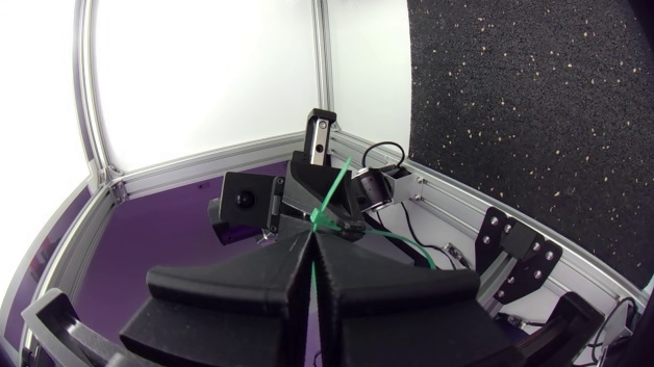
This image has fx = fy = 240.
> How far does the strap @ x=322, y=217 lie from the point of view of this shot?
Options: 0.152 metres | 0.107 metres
0.107 metres
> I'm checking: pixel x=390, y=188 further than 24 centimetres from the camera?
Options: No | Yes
Yes
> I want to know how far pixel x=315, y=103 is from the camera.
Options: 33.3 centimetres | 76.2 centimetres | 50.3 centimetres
76.2 centimetres
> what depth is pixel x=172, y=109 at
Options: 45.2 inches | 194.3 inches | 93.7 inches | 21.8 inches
21.8 inches
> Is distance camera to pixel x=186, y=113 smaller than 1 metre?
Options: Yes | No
Yes
